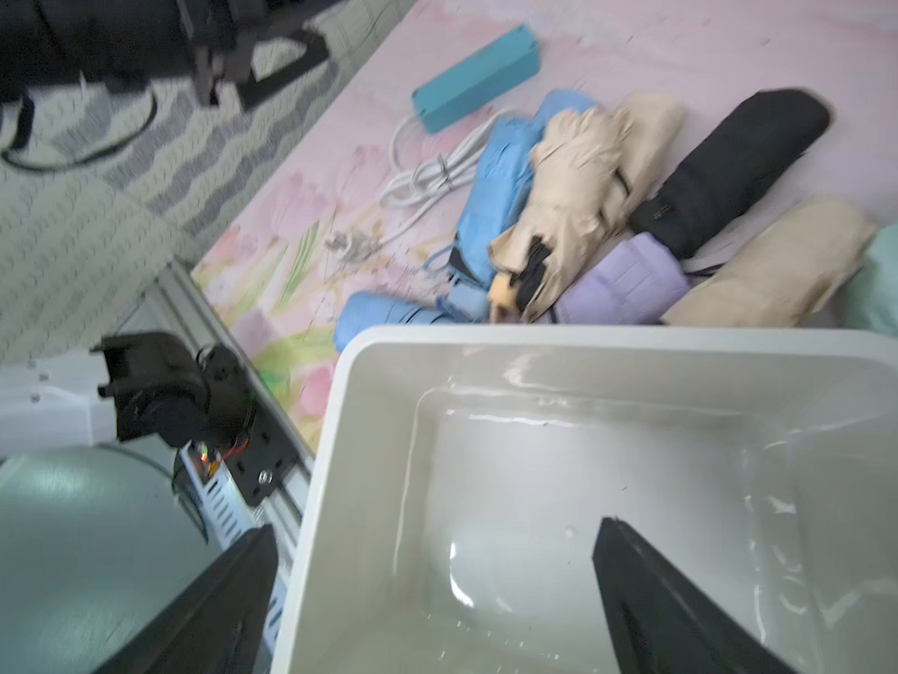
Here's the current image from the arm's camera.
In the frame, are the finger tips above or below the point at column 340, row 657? above
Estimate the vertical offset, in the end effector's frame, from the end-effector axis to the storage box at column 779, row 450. down 0.106 m
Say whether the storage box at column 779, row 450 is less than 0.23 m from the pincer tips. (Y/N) N
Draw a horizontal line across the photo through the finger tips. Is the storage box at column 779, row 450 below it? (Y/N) N
